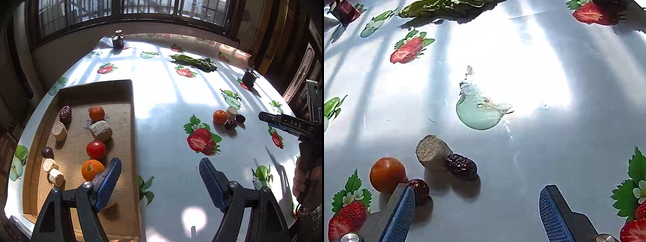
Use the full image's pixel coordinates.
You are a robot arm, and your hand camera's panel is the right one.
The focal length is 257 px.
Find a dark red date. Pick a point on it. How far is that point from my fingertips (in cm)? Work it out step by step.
Where the fingertips would meet: pixel (477, 192), depth ~ 12.9 cm
Dark red date: pixel (461, 165), depth ~ 18.7 cm
Ahead = object depth - fingertip depth = 18.7 - 12.9 = 5.8 cm
Right of the fingertips ~ -1.1 cm
Down from the fingertips ~ -0.4 cm
Distance = sqrt(ahead**2 + right**2 + down**2) = sqrt(5.8**2 + (-1.1)**2 + (-0.4)**2) = 5.9 cm
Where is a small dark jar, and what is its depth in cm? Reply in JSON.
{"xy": [345, 8], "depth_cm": 55.1}
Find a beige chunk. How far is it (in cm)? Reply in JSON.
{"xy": [432, 152], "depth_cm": 19.9}
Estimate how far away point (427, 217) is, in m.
0.188
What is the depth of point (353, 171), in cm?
24.4
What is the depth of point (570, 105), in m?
0.203
